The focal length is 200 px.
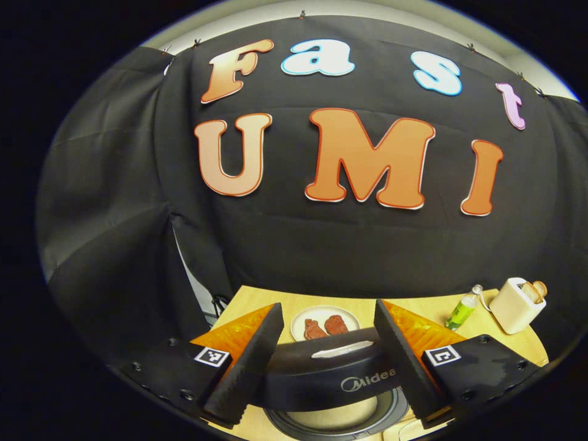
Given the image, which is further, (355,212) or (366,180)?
(355,212)

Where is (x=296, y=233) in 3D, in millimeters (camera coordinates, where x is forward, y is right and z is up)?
(658, 9, -50)

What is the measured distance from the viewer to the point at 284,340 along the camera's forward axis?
1.535 ft

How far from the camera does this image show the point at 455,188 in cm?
45.5

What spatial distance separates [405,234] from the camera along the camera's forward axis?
0.553m

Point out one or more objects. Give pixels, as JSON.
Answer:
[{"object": "rice cooker", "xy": [331, 373]}]

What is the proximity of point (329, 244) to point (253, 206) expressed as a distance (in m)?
0.298

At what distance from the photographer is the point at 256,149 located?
580 millimetres

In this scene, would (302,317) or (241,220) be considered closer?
(302,317)

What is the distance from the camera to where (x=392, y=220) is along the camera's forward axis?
21.58 inches

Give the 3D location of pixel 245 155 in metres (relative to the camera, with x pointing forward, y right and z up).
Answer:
(0.601, -0.164, 0.239)

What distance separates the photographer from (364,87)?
42.0 cm

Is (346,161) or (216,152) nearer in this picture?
(346,161)

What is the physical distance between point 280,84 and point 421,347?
70.6 cm

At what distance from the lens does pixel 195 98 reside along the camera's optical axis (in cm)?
56.5

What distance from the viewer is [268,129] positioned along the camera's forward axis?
1.779 ft

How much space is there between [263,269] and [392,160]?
671 mm

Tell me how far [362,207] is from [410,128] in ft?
1.029
